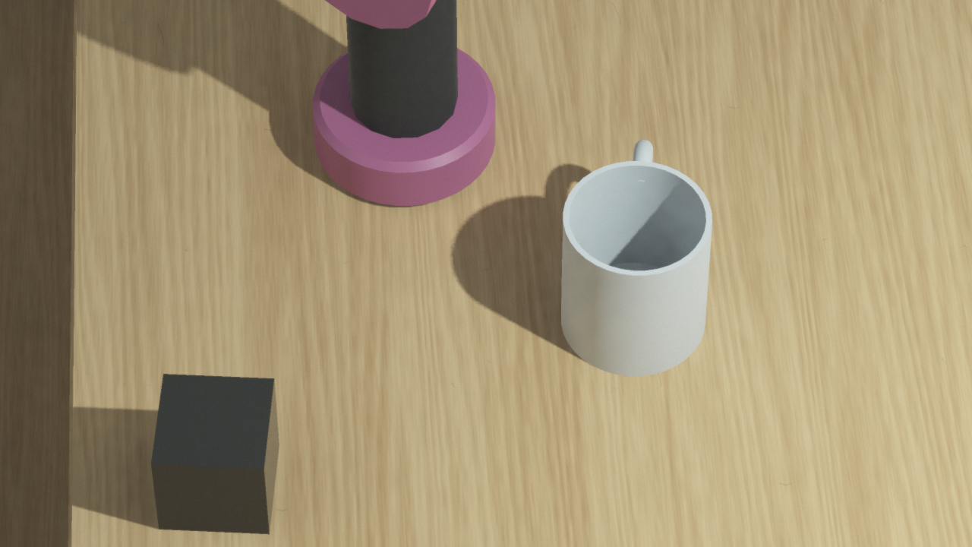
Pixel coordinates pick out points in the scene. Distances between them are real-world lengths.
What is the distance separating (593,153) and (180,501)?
12.76 inches

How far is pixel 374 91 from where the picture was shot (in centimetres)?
197.6

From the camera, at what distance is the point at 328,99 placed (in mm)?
2017

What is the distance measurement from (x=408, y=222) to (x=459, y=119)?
61mm

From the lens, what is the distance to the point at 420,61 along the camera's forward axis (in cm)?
195.5

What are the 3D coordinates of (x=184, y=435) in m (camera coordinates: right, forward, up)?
(-0.147, 1.851, -0.079)

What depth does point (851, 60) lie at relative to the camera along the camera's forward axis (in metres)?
2.080

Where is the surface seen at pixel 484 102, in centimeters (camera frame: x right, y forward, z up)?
(-0.1, 201.5, 9.1)

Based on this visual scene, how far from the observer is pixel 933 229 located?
200.4 centimetres

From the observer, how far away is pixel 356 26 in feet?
6.394

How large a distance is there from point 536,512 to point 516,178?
21.9 centimetres

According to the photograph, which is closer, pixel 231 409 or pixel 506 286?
pixel 231 409

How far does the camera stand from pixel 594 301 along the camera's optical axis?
1906 mm

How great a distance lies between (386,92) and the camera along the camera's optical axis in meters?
1.973

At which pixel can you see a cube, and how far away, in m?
(216, 453), 1.844 m

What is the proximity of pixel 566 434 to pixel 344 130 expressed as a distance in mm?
212
